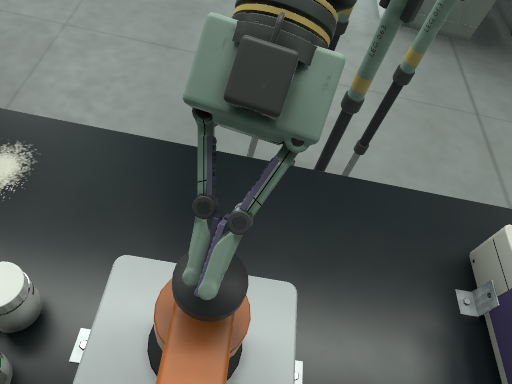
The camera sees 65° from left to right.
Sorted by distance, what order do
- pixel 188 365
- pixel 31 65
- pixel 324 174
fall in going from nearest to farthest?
pixel 188 365 → pixel 324 174 → pixel 31 65

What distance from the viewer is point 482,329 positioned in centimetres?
58.9

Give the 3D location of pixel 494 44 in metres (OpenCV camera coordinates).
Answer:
(1.751, -1.083, 2.935)

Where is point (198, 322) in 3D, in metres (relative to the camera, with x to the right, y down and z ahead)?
(-0.045, 0.101, 0.310)

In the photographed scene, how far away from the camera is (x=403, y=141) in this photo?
6.922ft

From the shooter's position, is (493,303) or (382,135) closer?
(493,303)

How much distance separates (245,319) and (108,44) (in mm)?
2134

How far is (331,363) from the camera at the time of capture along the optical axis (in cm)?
52.0

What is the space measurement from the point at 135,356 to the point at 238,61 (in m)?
0.329

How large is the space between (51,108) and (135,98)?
37.0 centimetres

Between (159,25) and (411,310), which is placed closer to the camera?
(411,310)

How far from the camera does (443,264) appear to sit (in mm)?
645

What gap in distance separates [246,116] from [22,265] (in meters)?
0.438

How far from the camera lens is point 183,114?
6.315 feet

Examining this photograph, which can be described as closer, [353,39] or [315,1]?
[315,1]

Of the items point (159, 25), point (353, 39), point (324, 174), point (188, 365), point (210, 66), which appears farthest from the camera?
point (353, 39)

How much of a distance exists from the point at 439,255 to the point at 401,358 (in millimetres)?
195

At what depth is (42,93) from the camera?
1836mm

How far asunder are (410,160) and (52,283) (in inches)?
73.50

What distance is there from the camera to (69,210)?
57.8 cm

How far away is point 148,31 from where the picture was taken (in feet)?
7.399

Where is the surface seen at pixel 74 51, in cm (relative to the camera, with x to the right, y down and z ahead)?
(-92.7, -71.8, 204.3)

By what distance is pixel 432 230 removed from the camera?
68.2cm
